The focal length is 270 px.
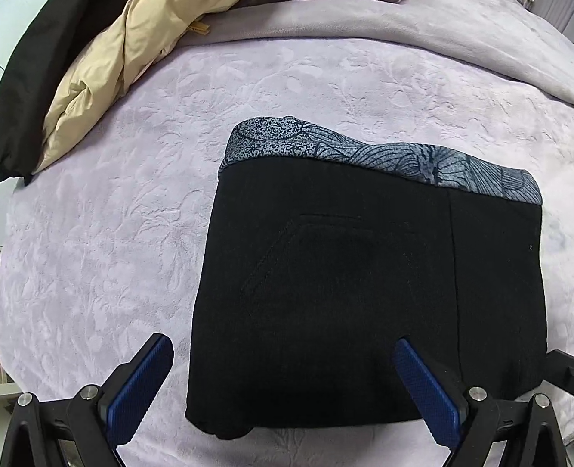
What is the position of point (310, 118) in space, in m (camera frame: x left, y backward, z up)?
(-0.024, -0.253, 0.118)

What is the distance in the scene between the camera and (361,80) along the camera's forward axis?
0.260 metres

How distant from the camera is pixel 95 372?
192 mm

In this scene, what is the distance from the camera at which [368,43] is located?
0.282 metres

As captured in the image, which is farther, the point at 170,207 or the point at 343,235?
the point at 170,207

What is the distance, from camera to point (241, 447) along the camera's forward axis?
16.3 centimetres

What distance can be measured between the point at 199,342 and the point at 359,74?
1.022 feet

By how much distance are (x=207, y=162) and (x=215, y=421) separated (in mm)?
221

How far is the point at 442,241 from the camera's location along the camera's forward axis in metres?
0.156

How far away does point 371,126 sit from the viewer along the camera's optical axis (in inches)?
9.78

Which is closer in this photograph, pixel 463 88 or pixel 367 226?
pixel 367 226

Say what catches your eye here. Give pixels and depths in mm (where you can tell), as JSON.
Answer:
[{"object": "black garment", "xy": [26, 94]}, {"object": "blue-grey patterned waistband", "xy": [366, 155], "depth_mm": 155}, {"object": "lilac blanket", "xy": [108, 245], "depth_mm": 235}, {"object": "beige jacket", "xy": [108, 77], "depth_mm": 234}]

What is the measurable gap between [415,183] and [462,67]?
282 mm

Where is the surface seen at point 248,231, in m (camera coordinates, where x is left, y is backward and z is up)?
(0.022, -0.149, 0.001)

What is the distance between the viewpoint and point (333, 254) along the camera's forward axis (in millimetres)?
149

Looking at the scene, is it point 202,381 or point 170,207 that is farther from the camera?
point 170,207

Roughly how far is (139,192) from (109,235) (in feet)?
0.188

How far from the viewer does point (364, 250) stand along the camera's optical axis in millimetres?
152
